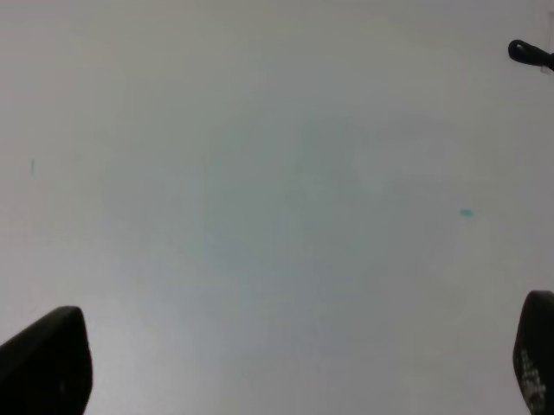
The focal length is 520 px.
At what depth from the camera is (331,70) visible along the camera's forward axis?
41.2 centimetres

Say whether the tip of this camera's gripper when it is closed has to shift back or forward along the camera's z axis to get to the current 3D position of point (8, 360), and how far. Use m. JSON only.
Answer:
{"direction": "back", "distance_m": 0.029}

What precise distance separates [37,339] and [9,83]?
34.8 centimetres

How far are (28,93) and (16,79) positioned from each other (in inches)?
0.67

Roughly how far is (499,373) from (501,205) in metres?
0.115

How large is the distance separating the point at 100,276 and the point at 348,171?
0.583 feet

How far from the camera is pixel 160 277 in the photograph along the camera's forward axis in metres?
0.327

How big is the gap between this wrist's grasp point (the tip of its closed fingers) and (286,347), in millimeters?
193

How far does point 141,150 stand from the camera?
369mm

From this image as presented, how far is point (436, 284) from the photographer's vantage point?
0.332 m

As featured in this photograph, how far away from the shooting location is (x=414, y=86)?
40.8 cm

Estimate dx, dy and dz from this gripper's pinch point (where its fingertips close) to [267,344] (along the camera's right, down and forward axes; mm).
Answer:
(-11, 49, 186)

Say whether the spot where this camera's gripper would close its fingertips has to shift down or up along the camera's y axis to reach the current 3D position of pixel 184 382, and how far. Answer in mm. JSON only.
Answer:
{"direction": "down", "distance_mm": 67}

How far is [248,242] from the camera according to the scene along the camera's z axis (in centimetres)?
34.1

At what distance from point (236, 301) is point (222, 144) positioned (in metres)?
0.116

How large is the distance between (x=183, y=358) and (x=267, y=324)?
0.052 m

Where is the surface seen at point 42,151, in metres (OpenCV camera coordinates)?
(-0.165, -0.040, 0.365)

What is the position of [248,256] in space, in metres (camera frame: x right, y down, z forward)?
(-0.021, 0.030, 0.336)

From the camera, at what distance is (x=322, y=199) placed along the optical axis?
35.8 centimetres

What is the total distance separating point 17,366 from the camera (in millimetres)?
94

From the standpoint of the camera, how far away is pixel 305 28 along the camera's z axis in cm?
43.2

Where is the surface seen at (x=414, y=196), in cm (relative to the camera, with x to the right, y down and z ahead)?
(9.1, -0.9, 36.2)
